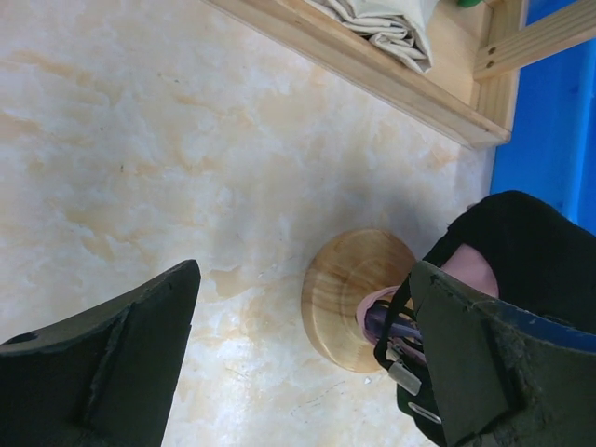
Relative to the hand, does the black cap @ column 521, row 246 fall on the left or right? right
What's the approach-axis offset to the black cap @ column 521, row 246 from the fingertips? 0.046 metres
